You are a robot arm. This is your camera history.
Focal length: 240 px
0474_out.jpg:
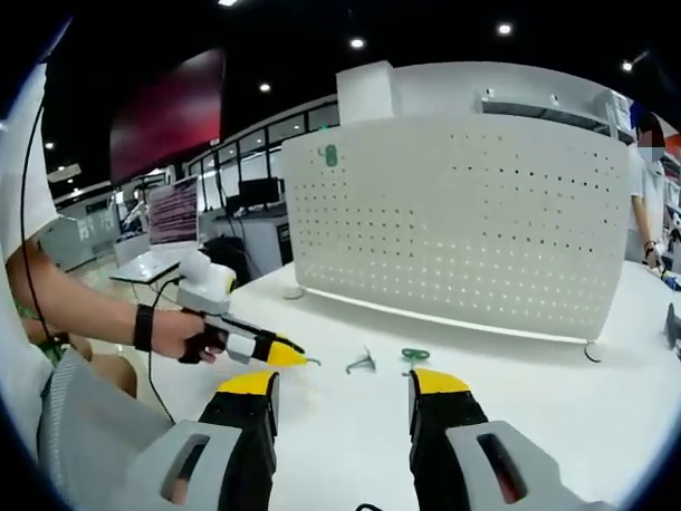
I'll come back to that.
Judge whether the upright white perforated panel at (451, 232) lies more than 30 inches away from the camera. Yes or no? No
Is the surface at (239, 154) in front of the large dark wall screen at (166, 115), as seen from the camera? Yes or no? No
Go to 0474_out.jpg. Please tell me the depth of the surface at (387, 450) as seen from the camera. I'd estimate 7.3 inches.
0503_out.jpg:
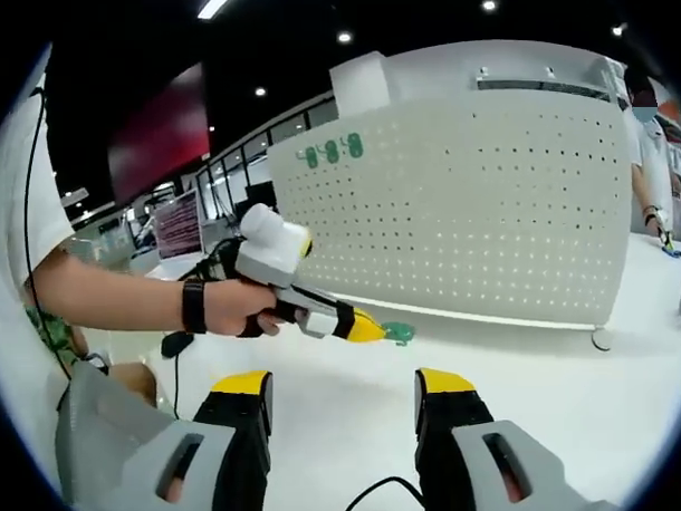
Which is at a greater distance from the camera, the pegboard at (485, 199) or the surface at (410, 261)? Probably the surface at (410, 261).
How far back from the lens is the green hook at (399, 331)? The camera is 10.1 inches from the green hook at (399, 331).
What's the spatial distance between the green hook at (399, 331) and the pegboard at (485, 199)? They're about 8.9 inches apart.
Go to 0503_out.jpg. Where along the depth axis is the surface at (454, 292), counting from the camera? It's roughly 14.6 inches from the lens.
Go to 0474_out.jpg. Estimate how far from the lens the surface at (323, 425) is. Approximately 9.0 inches.
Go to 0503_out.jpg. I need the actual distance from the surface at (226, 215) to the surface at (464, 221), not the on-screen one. Approximately 231.2 inches.
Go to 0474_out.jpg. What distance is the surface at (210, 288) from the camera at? It's 10.0 inches away.
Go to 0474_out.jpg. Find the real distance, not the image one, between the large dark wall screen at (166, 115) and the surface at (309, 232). That's roughly 24.6 inches.
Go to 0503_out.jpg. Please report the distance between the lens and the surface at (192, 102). 19.5 inches.
